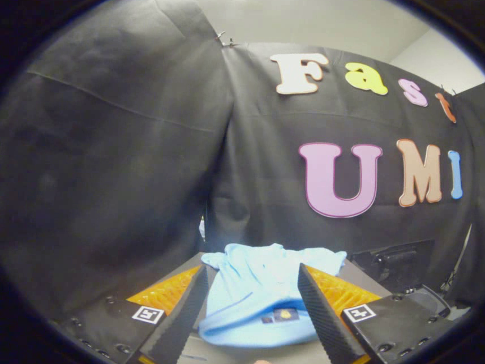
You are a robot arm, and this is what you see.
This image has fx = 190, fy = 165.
hey which is further back, the point at (370, 142) or the dark appliance located at (393, 265) Answer: the point at (370, 142)
Give me the depth of the point at (152, 250). Answer: 41.5 cm
I'd like the distance from the camera to the point at (168, 136). Answer: 45.1 cm
Taking depth into account, what's the distance between the point at (152, 250) and the dark appliance located at (393, 265)? Answer: 68.7 cm
Tell me the distance from the viewpoint to the point at (325, 151). Answer: 63.1 cm
In this picture, how far from the camera is the point at (196, 79)? Answer: 53.8 cm
